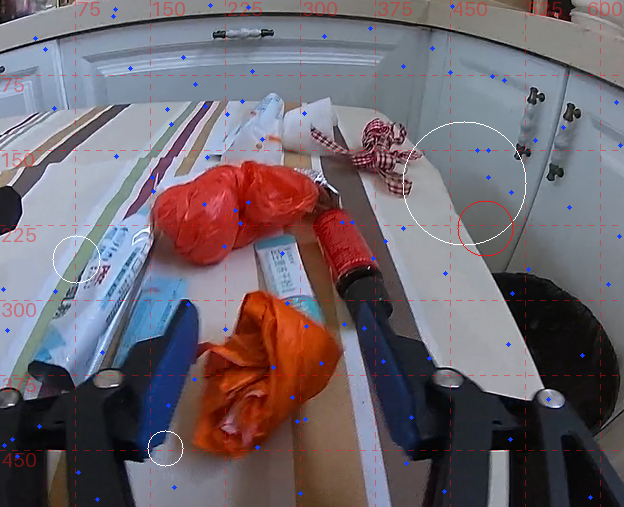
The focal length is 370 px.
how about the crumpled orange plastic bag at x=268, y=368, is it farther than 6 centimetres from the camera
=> Yes.
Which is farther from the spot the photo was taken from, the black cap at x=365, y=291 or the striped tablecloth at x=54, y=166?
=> The striped tablecloth.
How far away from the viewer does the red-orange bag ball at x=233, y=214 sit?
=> 18.7 centimetres.
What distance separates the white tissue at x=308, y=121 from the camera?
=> 31.0 centimetres.
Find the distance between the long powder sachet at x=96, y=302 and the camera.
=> 13.6 centimetres.
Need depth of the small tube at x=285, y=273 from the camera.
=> 18.5 centimetres.
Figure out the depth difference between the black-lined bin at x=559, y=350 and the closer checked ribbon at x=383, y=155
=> 16.1 centimetres.
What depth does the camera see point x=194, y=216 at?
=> 17.4 centimetres.
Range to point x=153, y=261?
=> 19.4 centimetres.
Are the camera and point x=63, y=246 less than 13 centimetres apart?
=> No.
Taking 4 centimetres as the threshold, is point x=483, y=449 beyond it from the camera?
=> Yes.
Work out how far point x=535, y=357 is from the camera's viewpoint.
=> 47.4 centimetres.
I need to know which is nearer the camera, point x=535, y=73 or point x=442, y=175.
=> Point x=535, y=73.
